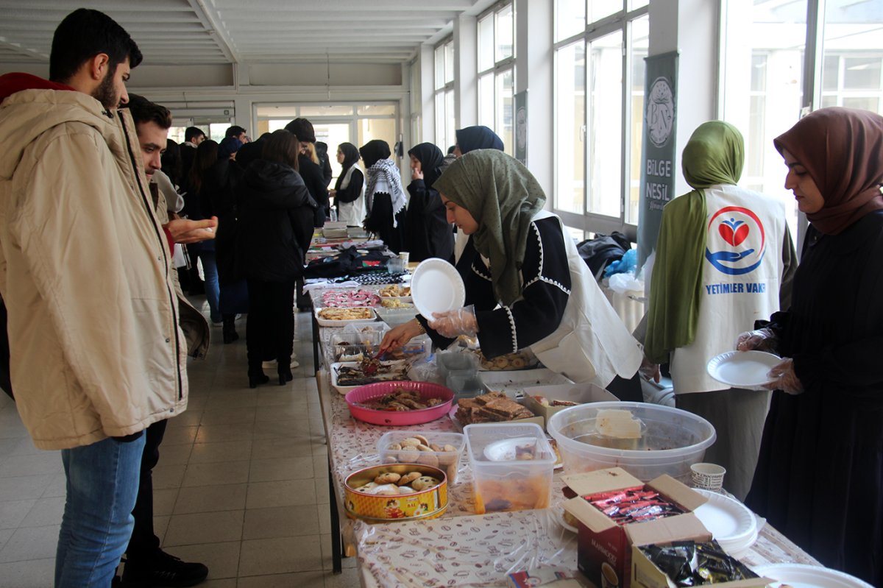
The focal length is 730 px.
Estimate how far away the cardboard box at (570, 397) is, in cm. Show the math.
Edges: (527, 406), (613, 395)
Actual span ≈ 24.4 cm
Span in the image = √((613 - 527)² + (406 - 395)²) = 87 px
Depth = focal length × actual span / span in the image = 730 × 24.4 / 87 = 204.7 cm
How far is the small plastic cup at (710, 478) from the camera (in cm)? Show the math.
Edges: (690, 471), (726, 471)
Actual span ≈ 7.0 cm
Span in the image = 726 - 690 = 36 px
Depth = focal length × actual span / span in the image = 730 × 7.0 / 36 = 141.9 cm
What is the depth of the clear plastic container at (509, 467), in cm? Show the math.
Edges: (468, 457), (556, 457)
Actual span ≈ 17.8 cm
Span in the image = 556 - 468 = 88 px
Depth = focal length × actual span / span in the image = 730 × 17.8 / 88 = 147.7 cm
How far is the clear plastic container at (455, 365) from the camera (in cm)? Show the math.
Edges: (436, 364), (478, 357)
Actual span ≈ 13.1 cm
Span in the image = √((478 - 436)² + (364 - 357)²) = 43 px
Depth = focal length × actual span / span in the image = 730 × 13.1 / 43 = 222.4 cm
